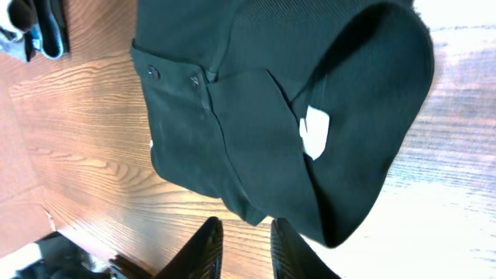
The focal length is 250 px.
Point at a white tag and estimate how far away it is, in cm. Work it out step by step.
Location: (314, 124)
Edges: (310, 156), (316, 108)
Apparent size = √((316 − 310)² + (156 − 108)²) = 48 px
True size ≈ 3.2 cm
Distance from the camera = focal length × true size / apparent size = 250 × 3.2 / 48 = 16.7 cm
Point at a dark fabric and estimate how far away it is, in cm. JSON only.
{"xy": [242, 60], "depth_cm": 17.3}
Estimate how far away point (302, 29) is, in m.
0.143
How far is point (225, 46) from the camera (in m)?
0.176
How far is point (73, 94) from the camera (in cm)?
43.6
